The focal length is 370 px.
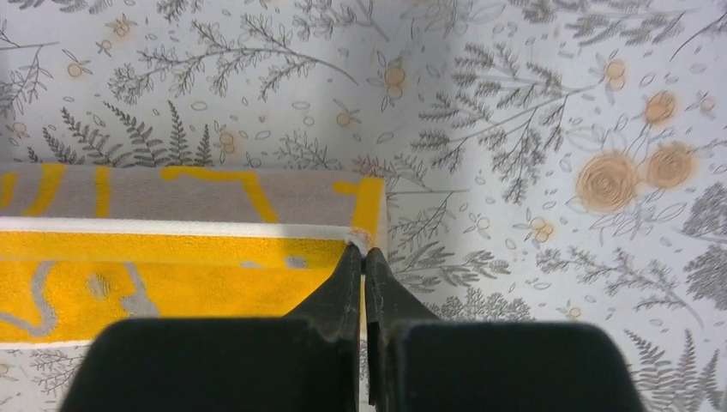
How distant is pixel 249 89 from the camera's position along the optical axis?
239mm

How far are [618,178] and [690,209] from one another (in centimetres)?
5.4

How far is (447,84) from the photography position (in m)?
0.236

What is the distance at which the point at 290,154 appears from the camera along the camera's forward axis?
0.246 metres

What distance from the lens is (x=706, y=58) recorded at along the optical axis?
0.753 ft

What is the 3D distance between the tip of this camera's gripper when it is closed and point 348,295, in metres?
0.056

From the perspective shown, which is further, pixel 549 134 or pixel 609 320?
pixel 609 320

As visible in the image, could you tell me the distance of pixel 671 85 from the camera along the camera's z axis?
0.233m

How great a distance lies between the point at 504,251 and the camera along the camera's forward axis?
10.05 inches

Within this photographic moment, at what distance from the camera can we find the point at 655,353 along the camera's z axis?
0.267m

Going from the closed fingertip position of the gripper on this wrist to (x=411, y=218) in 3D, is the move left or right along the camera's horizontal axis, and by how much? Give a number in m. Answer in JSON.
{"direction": "right", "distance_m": 0.031}

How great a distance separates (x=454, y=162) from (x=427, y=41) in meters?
0.078

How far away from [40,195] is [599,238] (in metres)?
0.356

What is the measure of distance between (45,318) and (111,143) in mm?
135

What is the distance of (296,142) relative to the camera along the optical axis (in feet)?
0.802

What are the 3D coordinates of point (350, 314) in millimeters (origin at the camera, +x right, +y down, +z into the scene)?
(-4, 23, 83)

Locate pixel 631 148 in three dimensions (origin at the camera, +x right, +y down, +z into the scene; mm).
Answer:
(173, -40, 240)

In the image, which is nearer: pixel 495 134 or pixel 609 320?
pixel 495 134

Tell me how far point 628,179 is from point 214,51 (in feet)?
0.927

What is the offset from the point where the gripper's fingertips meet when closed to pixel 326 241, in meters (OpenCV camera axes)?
(-0.016, -0.004, 0.009)

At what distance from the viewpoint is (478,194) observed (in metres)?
0.248

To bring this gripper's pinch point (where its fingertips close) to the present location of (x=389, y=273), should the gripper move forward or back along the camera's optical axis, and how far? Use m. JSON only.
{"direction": "back", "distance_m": 0.039}

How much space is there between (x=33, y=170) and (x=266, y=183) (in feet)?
0.509

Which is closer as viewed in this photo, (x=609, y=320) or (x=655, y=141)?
(x=655, y=141)

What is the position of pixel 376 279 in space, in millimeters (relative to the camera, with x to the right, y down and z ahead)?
(3, 19, 105)
